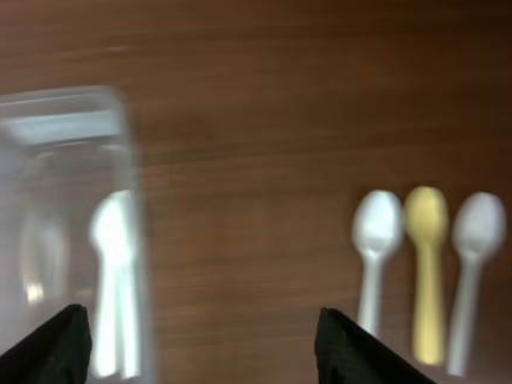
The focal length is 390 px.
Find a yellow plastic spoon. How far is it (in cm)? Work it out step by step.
Pixel: (424, 203)
Edge pixels: (424, 186), (435, 363)
Size in pixels = √((435 - 424)² + (363 - 186)²) = 177 px
Real size ≈ 16.0 cm
Distance = focal length · real size / size in pixels = 390 · 16.0 / 177 = 35.3 cm
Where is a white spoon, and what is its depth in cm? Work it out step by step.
Pixel: (377, 224)
Edge pixels: (378, 191), (378, 318)
Size in pixels = 318 - 191 = 127 px
Real size ≈ 11.8 cm
Distance = focal length · real size / size in pixels = 390 · 11.8 / 127 = 36.2 cm
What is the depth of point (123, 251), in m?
0.37
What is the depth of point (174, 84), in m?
0.39
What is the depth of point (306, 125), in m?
0.39
